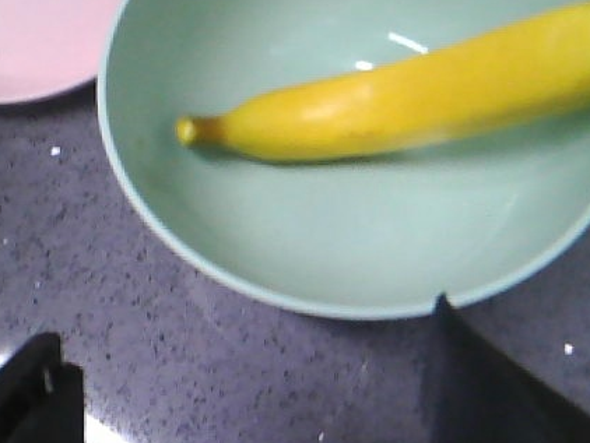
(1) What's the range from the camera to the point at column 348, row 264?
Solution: 30.6 cm.
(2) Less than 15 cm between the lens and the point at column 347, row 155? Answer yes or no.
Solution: No.
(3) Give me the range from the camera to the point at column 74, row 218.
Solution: 33.7 cm.
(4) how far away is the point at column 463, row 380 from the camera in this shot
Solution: 10.0 cm.
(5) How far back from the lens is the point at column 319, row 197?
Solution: 32.9 cm.
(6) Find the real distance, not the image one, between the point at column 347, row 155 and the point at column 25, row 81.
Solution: 17.8 cm.
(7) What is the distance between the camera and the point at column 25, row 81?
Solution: 35.6 cm.
